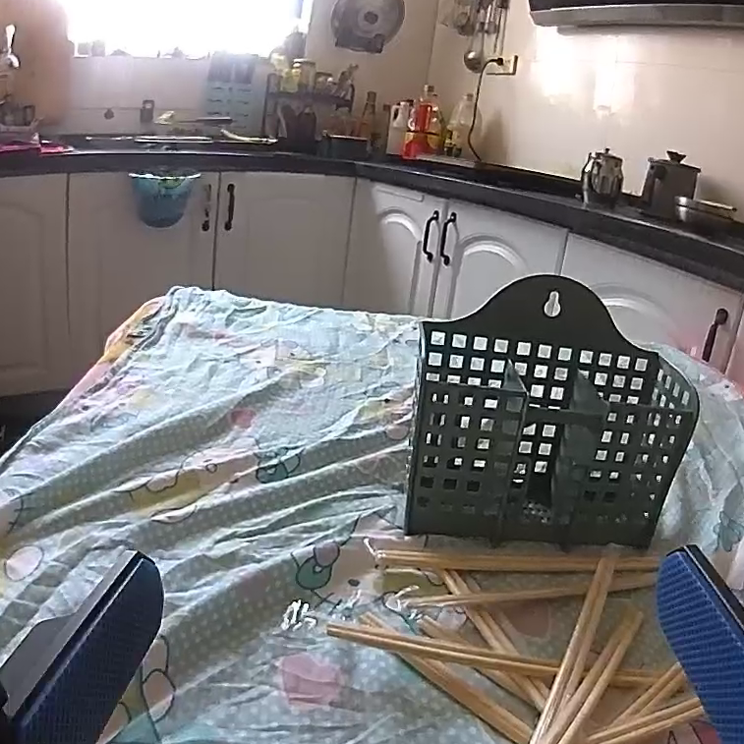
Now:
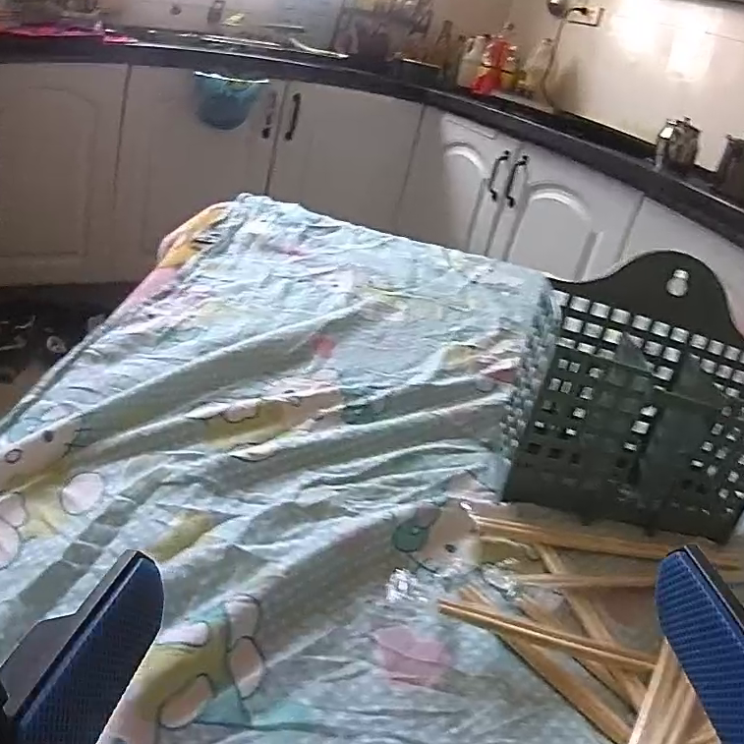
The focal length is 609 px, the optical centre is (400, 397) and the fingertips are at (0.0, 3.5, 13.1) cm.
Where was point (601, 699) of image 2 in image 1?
[503, 705]
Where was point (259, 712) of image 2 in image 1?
[168, 733]
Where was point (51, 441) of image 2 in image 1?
out of view
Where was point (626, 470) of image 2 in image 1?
[524, 491]
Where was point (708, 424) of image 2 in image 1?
[595, 433]
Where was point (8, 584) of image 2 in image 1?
out of view
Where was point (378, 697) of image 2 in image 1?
[277, 715]
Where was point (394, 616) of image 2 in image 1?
[295, 645]
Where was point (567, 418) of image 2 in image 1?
[453, 448]
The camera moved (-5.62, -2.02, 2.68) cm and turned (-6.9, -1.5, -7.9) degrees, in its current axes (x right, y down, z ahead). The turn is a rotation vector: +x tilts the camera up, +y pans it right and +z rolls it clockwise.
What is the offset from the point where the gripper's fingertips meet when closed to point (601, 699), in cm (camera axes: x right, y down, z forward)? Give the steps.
Same point in image 1: (503, 705)
Lens distortion: too large to triangulate
Depth ≈ 24.8 cm
Right of the camera ≈ 9.4 cm
Down from the camera ≈ 14.1 cm
Offset = (right, down, depth) - fingertips = (9.4, 14.1, 24.8) - (0.0, 3.5, 13.1) = (9.4, 10.6, 11.7) cm
Between the fingers? no
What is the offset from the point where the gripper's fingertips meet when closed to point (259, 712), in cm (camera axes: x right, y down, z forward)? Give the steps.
Same point in image 1: (168, 733)
Lens distortion: too large to triangulate
Depth ≈ 21.0 cm
Right of the camera ≈ -5.5 cm
Down from the camera ≈ 12.3 cm
Offset = (right, down, depth) - fingertips = (-5.5, 12.3, 21.0) - (0.0, 3.5, 13.1) = (-5.5, 8.8, 7.9) cm
Between the fingers? no
